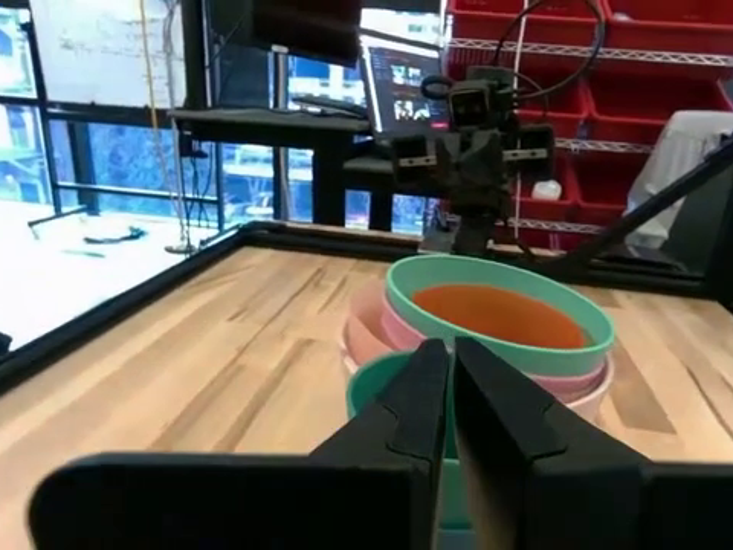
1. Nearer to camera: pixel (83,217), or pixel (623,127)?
pixel (623,127)
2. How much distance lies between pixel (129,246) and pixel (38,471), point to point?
3.28 m
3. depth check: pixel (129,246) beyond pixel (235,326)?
yes
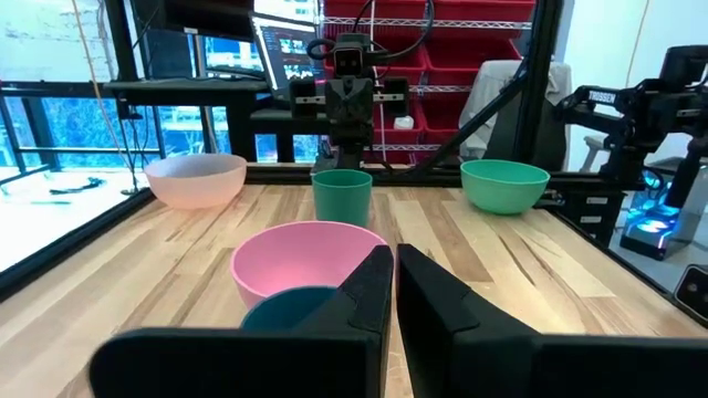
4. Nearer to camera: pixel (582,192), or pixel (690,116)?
pixel (690,116)
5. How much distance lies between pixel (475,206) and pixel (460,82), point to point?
1.72 m
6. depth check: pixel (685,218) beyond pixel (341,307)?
yes
